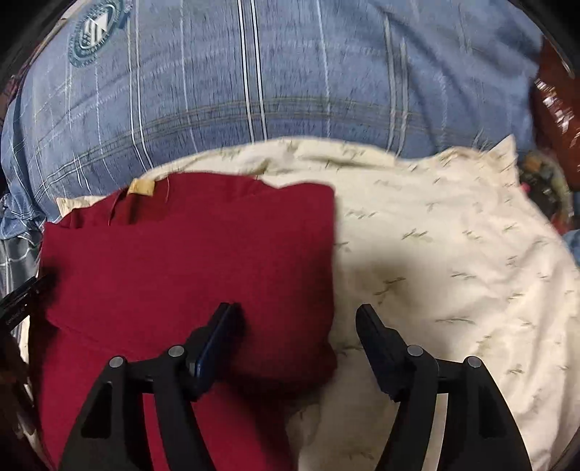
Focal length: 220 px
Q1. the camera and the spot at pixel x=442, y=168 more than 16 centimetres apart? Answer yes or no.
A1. yes

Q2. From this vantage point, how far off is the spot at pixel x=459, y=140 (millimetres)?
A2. about 199 millimetres

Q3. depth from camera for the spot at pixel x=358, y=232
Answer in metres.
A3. about 0.165 metres

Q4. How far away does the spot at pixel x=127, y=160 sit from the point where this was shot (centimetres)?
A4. about 22.1 centimetres

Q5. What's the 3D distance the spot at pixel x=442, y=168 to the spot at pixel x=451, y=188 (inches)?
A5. about 1.5 inches

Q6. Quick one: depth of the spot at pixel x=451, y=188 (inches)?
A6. about 7.2 inches

